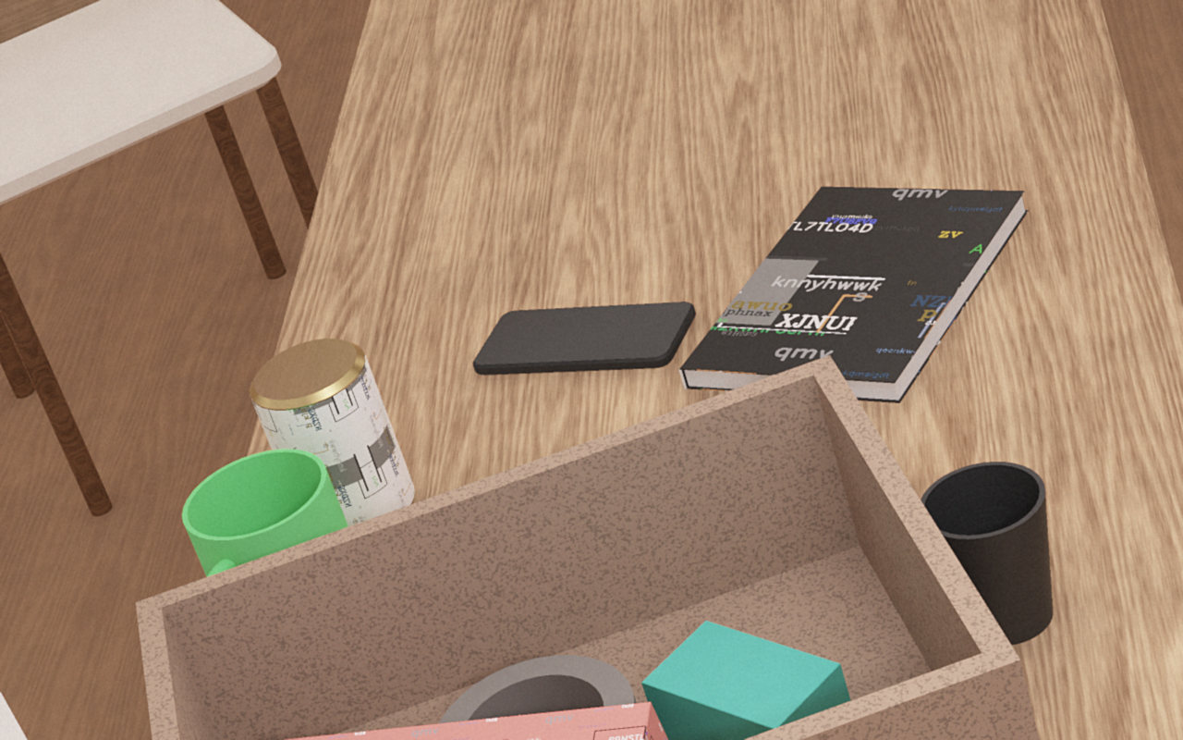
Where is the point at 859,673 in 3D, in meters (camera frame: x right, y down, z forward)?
(0.142, 0.161, 1.431)

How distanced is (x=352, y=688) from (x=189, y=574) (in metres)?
1.701

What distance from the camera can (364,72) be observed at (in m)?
2.277

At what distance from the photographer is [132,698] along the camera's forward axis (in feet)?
9.789

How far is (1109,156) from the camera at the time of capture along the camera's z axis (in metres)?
1.823

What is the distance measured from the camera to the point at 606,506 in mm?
1478

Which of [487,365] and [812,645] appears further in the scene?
[487,365]

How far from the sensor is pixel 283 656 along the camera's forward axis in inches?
58.21

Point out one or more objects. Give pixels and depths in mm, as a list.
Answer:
- cup (999, 540): 1375 mm
- can (335, 423): 1626 mm

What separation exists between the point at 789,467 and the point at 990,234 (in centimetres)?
32.8

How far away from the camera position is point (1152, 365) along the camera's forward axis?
1.602 meters

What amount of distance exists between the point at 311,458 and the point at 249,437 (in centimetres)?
183.5

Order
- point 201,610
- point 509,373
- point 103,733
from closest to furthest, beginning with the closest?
1. point 201,610
2. point 509,373
3. point 103,733

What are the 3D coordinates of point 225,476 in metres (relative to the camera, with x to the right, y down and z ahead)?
(-0.216, 0.063, 1.599)

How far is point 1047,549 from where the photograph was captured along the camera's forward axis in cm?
140.5

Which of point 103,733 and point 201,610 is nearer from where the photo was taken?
point 201,610

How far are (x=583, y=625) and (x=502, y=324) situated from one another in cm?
37.3

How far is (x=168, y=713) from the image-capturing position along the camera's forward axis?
1.364 meters
